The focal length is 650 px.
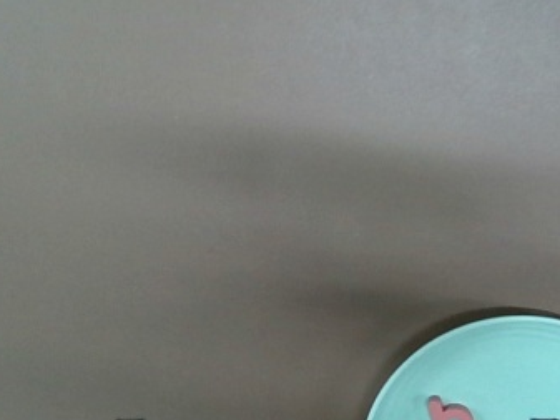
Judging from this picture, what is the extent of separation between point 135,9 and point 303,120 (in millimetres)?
122

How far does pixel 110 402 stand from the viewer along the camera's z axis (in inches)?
17.97

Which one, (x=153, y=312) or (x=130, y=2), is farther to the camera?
(x=153, y=312)

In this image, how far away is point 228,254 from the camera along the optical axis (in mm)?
419

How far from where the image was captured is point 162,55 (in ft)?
1.328

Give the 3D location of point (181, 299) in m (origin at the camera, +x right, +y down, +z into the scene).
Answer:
(-0.062, 0.058, 0.432)

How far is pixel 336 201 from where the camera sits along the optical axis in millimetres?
398

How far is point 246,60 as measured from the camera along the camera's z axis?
15.51 inches

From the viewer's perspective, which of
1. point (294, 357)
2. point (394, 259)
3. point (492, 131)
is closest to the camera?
point (492, 131)

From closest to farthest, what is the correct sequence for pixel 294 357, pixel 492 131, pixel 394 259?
pixel 492 131, pixel 394 259, pixel 294 357

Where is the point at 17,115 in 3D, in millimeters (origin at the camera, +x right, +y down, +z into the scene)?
(-163, -60, 432)

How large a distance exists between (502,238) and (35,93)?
0.304m

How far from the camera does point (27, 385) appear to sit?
467mm

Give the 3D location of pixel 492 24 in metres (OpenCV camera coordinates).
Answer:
(0.123, -0.109, 0.358)

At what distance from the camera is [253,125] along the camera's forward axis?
0.400 metres

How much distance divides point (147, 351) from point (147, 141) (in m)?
0.138

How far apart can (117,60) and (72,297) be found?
15.8 cm

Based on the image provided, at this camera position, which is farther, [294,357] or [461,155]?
[294,357]

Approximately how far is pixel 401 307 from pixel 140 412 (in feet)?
0.626

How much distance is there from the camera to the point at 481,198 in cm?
37.8

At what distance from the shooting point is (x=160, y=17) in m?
0.401

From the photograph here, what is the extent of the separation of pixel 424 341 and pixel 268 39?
0.691ft

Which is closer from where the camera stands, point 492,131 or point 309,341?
point 492,131
